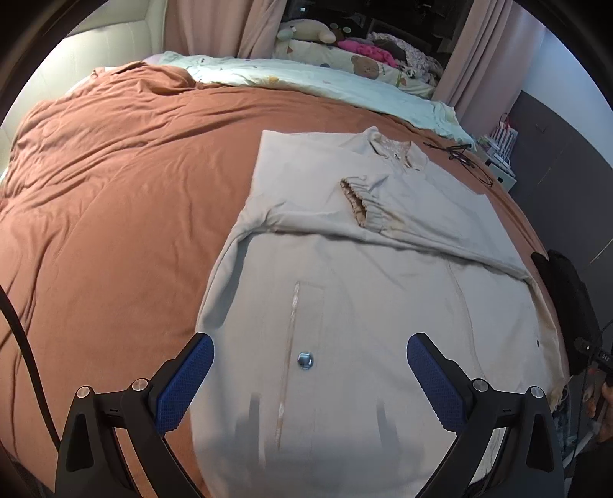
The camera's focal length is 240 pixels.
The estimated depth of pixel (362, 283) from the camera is 10.4in.
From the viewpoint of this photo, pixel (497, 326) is 10.8in away.
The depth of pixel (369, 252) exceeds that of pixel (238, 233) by 2.1in.
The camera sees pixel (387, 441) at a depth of 6.4in.
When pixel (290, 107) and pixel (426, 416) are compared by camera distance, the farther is pixel (290, 107).
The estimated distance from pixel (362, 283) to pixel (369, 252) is 2.1in.
